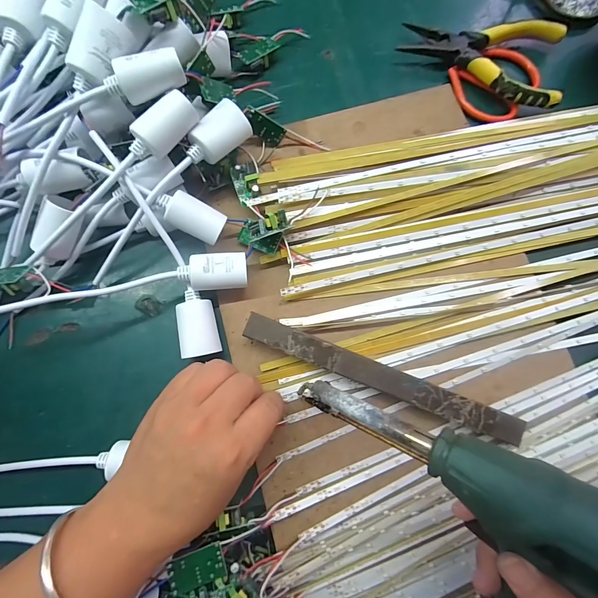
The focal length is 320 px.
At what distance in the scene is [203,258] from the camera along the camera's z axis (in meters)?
0.25

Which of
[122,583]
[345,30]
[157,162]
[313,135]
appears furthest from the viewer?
[345,30]

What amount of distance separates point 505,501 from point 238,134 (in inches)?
11.19

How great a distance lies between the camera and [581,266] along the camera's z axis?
0.890 feet

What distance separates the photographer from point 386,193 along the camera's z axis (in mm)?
272

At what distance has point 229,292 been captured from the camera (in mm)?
279

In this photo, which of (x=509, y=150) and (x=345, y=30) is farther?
(x=345, y=30)

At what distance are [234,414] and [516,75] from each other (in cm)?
40.3

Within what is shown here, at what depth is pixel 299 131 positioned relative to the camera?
301mm

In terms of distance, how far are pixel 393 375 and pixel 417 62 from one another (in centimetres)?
30.5

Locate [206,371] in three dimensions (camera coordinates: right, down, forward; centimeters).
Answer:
(-6.1, 4.7, 21.2)

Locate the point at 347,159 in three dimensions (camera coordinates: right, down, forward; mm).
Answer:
(42, -120, 281)

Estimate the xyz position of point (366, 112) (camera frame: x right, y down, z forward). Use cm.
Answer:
(6.4, -17.6, 30.7)

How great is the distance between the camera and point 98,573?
0.557 feet

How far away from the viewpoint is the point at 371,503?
0.24m

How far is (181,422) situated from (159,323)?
11.3 cm

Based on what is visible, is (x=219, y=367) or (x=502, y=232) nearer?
(x=219, y=367)

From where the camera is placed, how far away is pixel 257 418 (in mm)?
198

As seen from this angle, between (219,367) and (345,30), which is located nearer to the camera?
(219,367)

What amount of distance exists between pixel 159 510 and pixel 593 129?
1.421ft

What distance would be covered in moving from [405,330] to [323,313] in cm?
6.9

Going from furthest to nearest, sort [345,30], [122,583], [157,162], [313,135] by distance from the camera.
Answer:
[345,30], [313,135], [157,162], [122,583]

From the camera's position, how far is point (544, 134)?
280 millimetres
